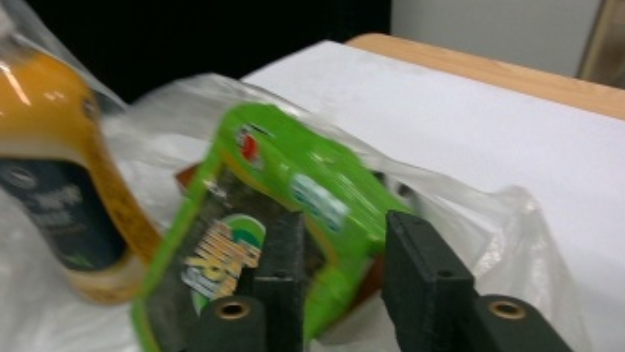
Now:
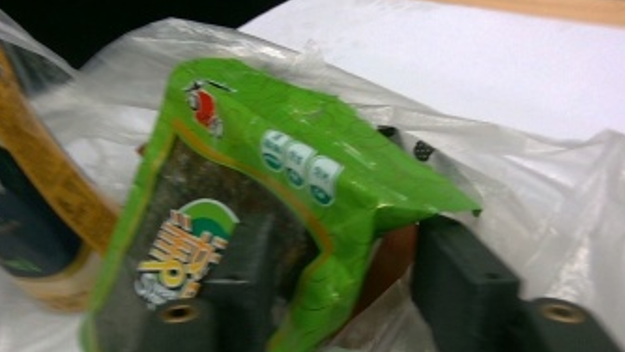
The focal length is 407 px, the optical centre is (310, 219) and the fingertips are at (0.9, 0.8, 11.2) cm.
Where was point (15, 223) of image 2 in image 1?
[82, 226]
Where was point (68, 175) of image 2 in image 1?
[124, 191]
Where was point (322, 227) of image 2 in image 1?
[331, 247]
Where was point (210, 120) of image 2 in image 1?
[253, 157]
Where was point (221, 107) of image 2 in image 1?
[263, 149]
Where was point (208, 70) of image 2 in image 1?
[252, 117]
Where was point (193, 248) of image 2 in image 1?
[232, 251]
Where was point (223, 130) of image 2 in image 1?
[262, 167]
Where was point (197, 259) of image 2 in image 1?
[235, 260]
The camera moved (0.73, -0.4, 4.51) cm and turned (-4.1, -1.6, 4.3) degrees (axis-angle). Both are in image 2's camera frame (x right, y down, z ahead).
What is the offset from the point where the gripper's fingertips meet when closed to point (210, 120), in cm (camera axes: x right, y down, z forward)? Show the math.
Match in image 1: (253, 157)
Lens distortion: small
Corrected for the turn = (253, 157) rotated by (4.1, 1.6, -4.3) degrees = (258, 131)
Disparity in x = 258 - 210 = 48 px
Pixels from centre = 258 - 310 = -52 px
Depth = (focal length * move right - pixels from centre * move ahead) / disparity = (407 * 0.73 - (-52) * 4.51) / 48 = (297.11 - (-234.52)) / 48 = 531.63 / 48 = 11.1 cm
Right of the camera = (x - centre x) * depth / focal length = (210 - 310) * 11.1 / 407 = -2.7 cm
Down from the camera = (y - centre y) * depth / focal length = (120 - 219) * 11.1 / 407 = -2.7 cm
From the fingertips = (right, down, depth) - fingertips = (-2.7, -2.7, 11.1) - (0.9, 0.8, 11.2) = (-3.6, -3.5, -0.1) cm
Is that point where the fingertips would close? no
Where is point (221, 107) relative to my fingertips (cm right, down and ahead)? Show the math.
Match in image 1: (263, 149)
Lens distortion: small
Corrected for the turn = (263, 149) rotated by (4.1, 1.6, -4.3) degrees = (268, 122)
Disparity in x = 268 - 221 = 47 px
Pixels from centre = 268 - 310 = -42 px
Depth = (focal length * move right - pixels from centre * move ahead) / disparity = (407 * 0.73 - (-42) * 4.51) / 47 = (297.11 - (-189.42)) / 47 = 486.53 / 47 = 10.4 cm
Right of the camera = (x - centre x) * depth / focal length = (221 - 310) * 10.4 / 407 = -2.3 cm
Down from the camera = (y - centre y) * depth / focal length = (107 - 219) * 10.4 / 407 = -2.9 cm
From the fingertips = (right, down, depth) - fingertips = (-2.3, -2.9, 10.4) - (0.9, 0.8, 11.2) = (-3.2, -3.7, -0.8) cm
Is that point where the fingertips would close? no
